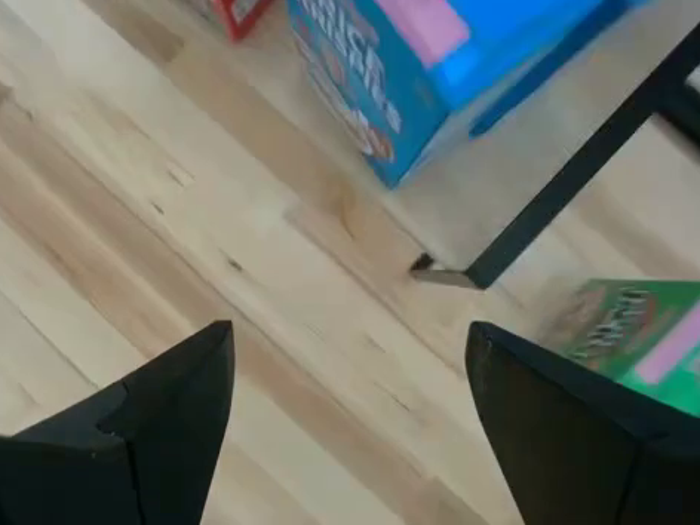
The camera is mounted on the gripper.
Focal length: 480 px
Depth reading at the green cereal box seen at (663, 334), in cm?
24.4 centimeters.
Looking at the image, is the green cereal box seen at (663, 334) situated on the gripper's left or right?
Right.
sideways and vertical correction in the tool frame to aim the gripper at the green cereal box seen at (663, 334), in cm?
Right by 17.1 centimeters, down by 6.5 centimeters.
